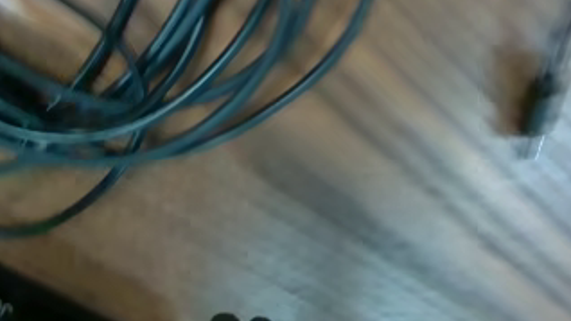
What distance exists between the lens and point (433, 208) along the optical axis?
0.710 feet

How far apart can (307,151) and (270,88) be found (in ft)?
0.088

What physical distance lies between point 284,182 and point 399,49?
0.059m

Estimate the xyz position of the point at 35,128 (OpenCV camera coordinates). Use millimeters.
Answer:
(-76, -10, 173)

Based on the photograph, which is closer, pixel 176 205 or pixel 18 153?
pixel 18 153

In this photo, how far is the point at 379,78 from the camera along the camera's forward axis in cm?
18.8

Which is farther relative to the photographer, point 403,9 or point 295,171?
point 295,171

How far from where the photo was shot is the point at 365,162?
203mm

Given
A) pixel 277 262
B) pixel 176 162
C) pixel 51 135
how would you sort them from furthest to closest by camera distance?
pixel 277 262
pixel 176 162
pixel 51 135

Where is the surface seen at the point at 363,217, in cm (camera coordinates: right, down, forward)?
(2.8, 2.1, 21.4)

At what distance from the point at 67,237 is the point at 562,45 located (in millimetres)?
179

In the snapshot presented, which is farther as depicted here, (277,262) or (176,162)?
(277,262)

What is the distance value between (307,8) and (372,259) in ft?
0.331

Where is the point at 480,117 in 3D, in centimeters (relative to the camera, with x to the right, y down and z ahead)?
(6.5, -1.5, 20.0)

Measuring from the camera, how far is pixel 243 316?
0.759 feet

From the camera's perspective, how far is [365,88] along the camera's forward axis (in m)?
0.189

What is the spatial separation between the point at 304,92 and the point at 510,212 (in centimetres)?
9.4

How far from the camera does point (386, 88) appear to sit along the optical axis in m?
0.190

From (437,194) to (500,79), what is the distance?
4.6cm

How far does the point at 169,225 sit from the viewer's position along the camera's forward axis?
0.674ft

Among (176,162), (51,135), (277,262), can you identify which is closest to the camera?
(51,135)

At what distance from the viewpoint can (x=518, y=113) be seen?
20.1cm

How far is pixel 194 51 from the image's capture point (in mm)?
174
